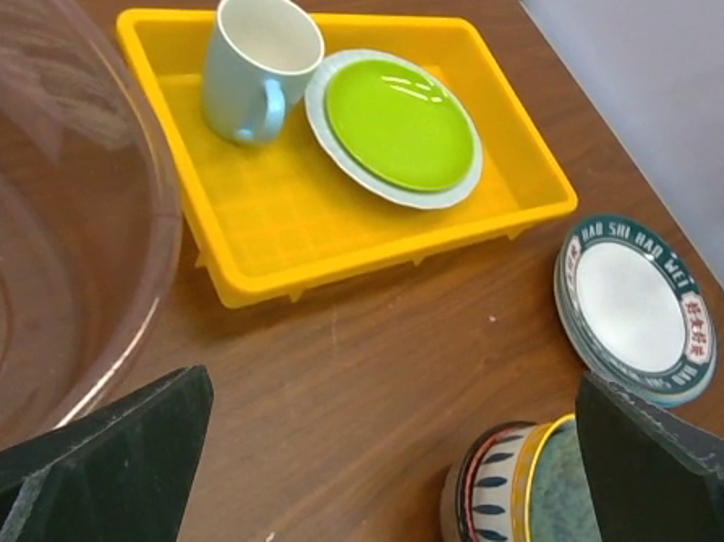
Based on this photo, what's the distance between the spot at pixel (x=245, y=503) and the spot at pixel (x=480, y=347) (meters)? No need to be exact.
0.24 meters
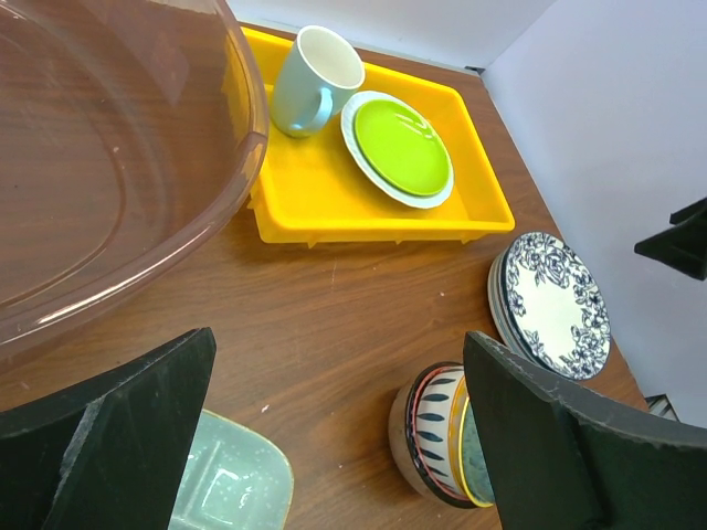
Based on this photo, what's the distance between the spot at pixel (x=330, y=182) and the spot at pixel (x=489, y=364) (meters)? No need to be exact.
0.43 meters
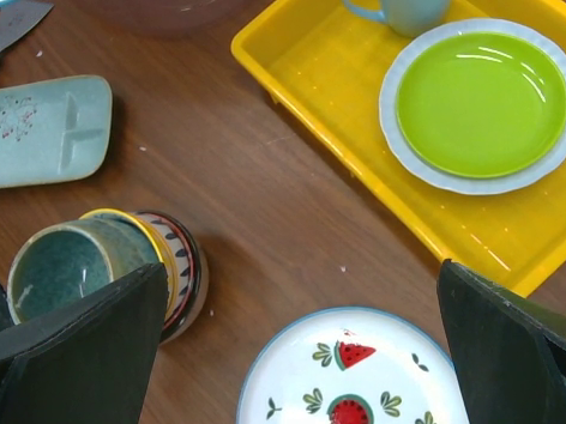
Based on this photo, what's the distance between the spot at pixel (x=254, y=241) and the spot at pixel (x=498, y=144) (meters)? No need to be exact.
0.25 meters
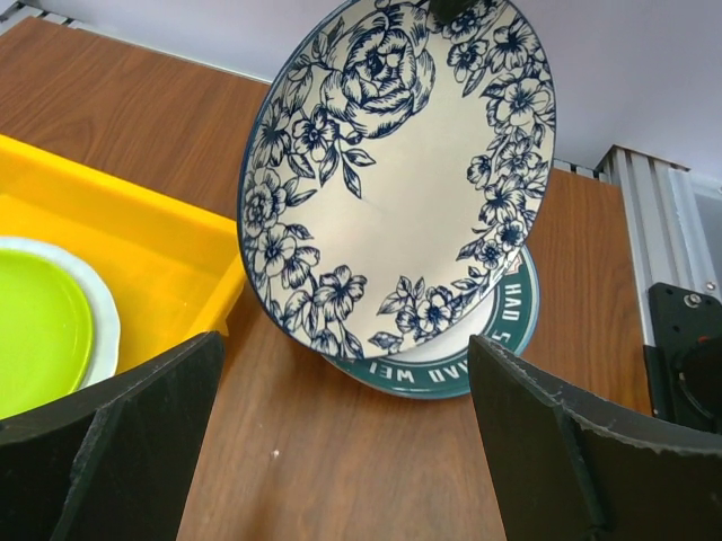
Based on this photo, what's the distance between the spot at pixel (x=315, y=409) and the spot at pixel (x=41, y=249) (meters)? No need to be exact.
0.22 meters
